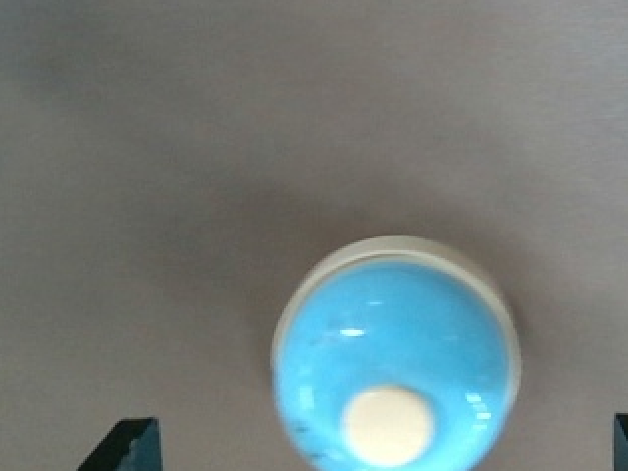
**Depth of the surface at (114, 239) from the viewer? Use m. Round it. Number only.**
0.22

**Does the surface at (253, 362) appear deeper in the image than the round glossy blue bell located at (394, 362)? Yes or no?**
yes

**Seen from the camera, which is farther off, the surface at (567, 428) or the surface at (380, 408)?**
surface at (567, 428)

